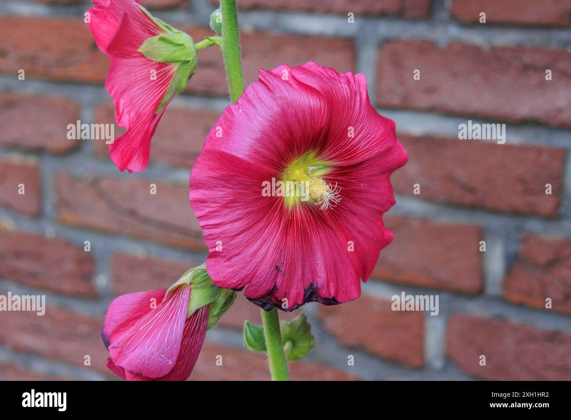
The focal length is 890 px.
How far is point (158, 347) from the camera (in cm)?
37.2
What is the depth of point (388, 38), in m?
0.597
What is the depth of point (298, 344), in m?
0.455
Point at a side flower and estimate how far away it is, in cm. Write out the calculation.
Location: (163, 327)
Edges: (108, 366), (229, 290)
Span in the image = √((229 − 108)² + (366 − 290)²) = 143 px
True span ≈ 6.1 cm
Distance = focal length × true span ÷ span in the image = 890 × 6.1 ÷ 143 = 38.0 cm
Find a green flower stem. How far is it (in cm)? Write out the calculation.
Location: (274, 343)
Edges: (222, 23), (280, 378)
Span in the image = √((280 − 222)² + (378 − 23)²) = 360 px
True span ≈ 16.1 cm
Distance = focal length × true span ÷ span in the image = 890 × 16.1 ÷ 360 = 39.8 cm
